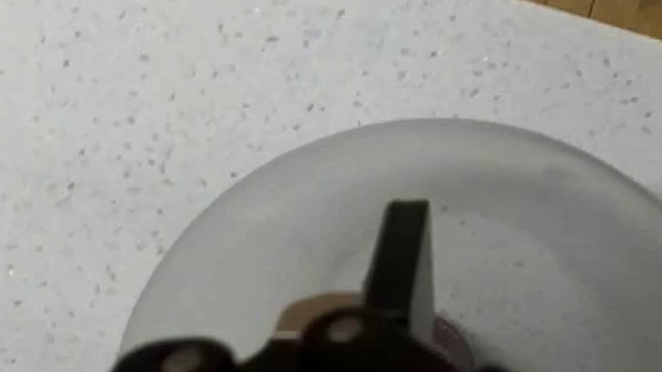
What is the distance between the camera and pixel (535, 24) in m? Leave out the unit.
0.335
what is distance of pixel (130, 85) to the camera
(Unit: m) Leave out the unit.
0.365
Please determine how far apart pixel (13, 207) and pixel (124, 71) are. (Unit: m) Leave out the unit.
0.069
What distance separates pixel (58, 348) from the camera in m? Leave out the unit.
0.391
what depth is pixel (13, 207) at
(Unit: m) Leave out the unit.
0.383
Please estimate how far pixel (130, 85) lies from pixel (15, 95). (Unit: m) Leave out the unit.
0.043
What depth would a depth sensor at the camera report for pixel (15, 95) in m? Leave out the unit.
0.374
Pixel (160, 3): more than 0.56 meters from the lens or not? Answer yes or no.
no
